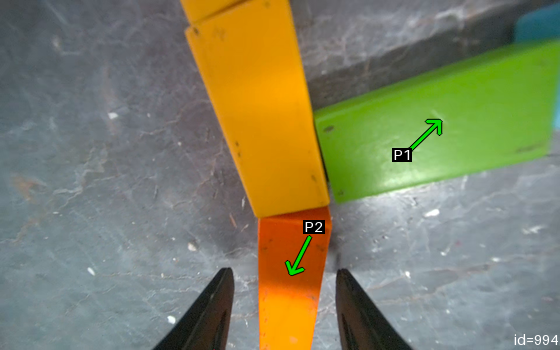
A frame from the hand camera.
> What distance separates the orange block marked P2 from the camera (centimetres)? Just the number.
8.2
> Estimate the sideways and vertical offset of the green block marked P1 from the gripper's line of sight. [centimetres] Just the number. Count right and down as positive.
[+4.4, -7.5]
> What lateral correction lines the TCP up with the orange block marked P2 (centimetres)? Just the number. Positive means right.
+0.4
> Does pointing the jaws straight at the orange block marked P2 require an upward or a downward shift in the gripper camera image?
up
